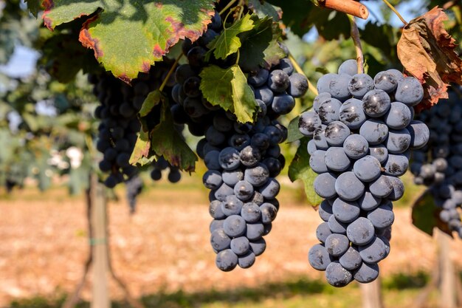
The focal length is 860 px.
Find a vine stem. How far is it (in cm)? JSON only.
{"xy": [356, 43], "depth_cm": 51.2}
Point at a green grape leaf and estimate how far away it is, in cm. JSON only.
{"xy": [304, 173], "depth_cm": 55.9}
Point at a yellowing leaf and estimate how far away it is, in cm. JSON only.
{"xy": [229, 91], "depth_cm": 53.4}
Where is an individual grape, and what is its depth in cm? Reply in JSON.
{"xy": [374, 250], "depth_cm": 49.1}
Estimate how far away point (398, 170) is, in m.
0.490
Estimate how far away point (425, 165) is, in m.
0.757
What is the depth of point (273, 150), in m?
0.572
